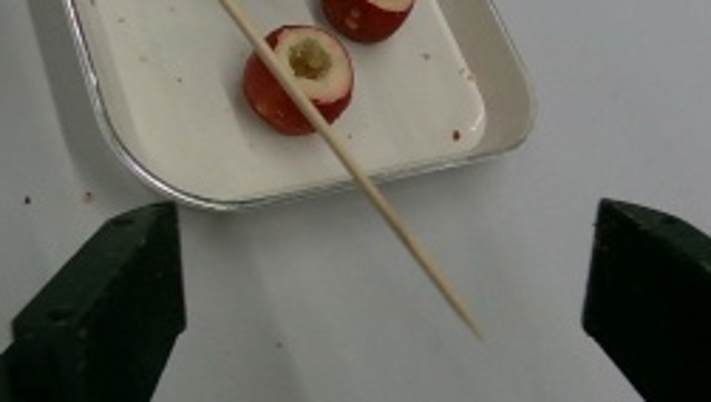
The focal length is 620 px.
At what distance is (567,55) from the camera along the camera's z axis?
277mm

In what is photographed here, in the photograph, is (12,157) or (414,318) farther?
(414,318)

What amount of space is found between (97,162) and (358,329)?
83 mm

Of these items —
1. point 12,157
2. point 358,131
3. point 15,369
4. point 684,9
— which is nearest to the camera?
point 15,369

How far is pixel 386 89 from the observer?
0.209 m

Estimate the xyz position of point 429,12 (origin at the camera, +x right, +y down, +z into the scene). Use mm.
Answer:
(28, -72, 236)

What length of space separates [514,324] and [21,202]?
0.488 feet

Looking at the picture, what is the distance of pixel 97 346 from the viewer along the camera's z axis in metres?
0.064

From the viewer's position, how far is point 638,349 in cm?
9.0

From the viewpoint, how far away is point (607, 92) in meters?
0.282

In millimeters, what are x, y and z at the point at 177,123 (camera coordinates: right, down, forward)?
(-48, -21, 165)

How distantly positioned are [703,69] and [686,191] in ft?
0.306

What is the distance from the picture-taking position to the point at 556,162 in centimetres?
24.5

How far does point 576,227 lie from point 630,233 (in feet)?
0.497

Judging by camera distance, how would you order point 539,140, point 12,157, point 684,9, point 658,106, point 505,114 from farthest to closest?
point 684,9
point 658,106
point 539,140
point 505,114
point 12,157

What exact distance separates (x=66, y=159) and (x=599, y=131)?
0.212 m

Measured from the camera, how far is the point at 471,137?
22.0cm

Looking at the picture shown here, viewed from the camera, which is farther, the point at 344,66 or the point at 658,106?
the point at 658,106

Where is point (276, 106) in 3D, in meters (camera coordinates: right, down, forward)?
(-0.022, -0.026, 0.168)

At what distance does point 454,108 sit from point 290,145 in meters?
0.070

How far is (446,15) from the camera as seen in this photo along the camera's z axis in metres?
0.238

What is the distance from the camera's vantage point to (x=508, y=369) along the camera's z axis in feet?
0.636
